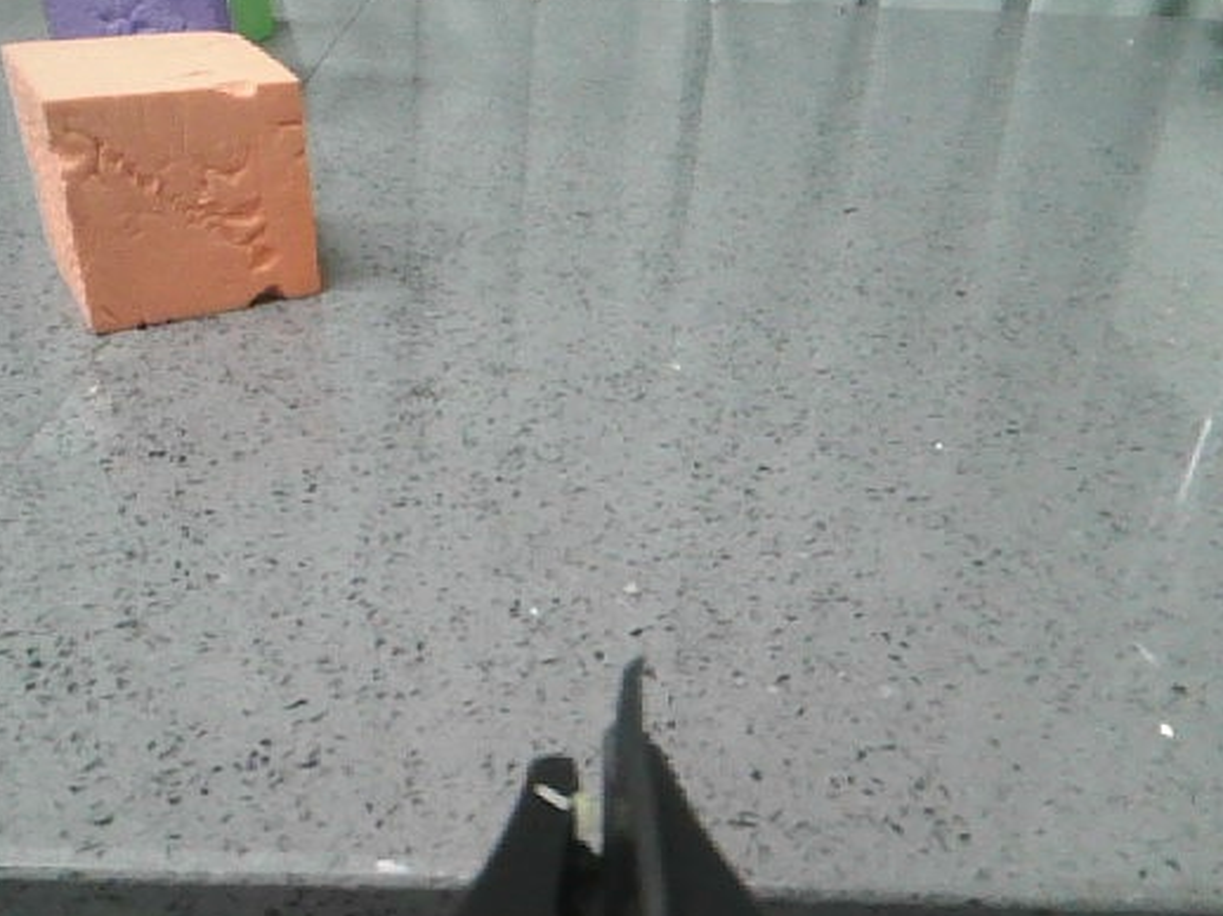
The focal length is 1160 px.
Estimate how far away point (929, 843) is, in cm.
17.8
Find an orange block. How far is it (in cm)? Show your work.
Position in the image: (164, 171)
Edge pixels: (146, 37), (194, 316)
Apparent size = √((194 - 146)² + (316 - 37)²) = 283 px
Actual size ≈ 7.8 cm
Distance from the camera = focal length × actual size / apparent size = 1160 × 7.8 / 283 = 32.0 cm
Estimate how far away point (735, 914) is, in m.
0.083
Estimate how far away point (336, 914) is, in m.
0.172
